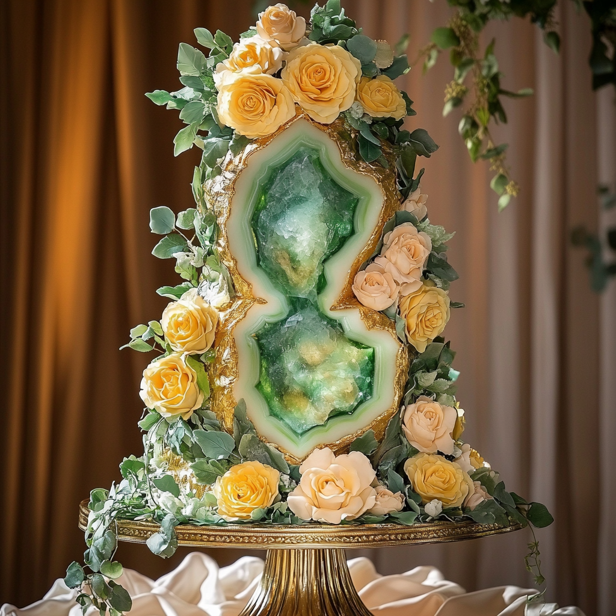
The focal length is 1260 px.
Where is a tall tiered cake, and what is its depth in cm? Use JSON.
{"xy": [299, 306], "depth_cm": 111.8}
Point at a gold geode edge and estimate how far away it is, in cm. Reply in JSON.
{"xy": [247, 298], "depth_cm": 111.6}
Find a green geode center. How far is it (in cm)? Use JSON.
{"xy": [296, 271], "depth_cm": 111.6}
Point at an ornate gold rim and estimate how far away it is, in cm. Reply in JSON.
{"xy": [307, 534], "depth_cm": 101.2}
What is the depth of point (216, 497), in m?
1.066
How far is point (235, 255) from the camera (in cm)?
111.9
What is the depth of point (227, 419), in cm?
109.9
